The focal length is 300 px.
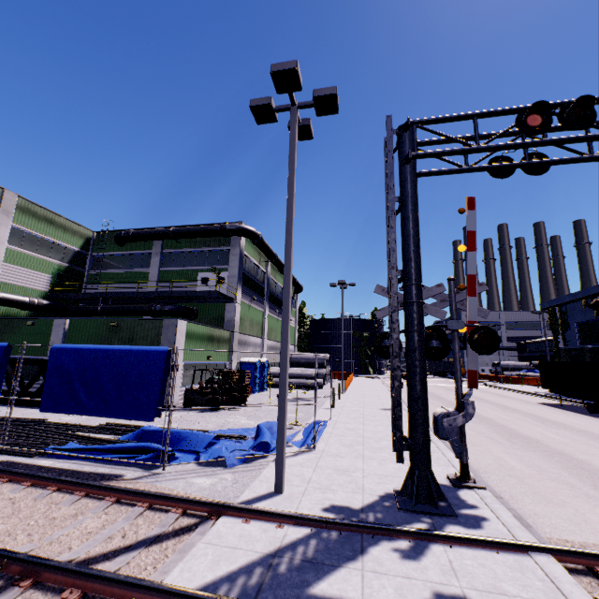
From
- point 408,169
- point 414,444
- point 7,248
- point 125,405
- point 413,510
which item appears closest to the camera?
point 413,510

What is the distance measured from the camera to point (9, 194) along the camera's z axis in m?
23.2

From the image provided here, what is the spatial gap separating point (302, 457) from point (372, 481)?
2359mm

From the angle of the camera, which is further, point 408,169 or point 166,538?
point 408,169

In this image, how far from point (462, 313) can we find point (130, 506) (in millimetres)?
76222

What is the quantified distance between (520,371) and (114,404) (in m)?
65.9

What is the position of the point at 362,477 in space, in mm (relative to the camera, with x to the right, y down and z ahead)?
(1570, 4432, 7445)

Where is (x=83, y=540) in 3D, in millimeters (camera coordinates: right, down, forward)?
(-3396, 3794, 4715)

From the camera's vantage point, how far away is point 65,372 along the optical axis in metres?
8.81

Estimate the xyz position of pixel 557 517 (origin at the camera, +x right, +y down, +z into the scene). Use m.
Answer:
(5.46, 4.61, 6.34)

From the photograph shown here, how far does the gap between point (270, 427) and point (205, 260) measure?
64.8ft

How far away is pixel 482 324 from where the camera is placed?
226 ft

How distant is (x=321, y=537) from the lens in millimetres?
4883

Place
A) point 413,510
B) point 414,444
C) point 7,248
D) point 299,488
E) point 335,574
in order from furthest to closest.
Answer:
point 7,248
point 299,488
point 414,444
point 413,510
point 335,574

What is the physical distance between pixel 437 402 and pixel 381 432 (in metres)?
14.5

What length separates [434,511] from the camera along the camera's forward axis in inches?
226

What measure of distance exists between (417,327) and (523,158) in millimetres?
5596

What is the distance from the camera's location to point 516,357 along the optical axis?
66000 millimetres

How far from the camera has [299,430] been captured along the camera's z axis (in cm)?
1209

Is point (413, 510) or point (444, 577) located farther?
point (413, 510)

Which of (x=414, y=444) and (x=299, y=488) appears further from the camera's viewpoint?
(x=299, y=488)

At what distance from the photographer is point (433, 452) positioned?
384 inches

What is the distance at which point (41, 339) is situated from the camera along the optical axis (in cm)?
1961
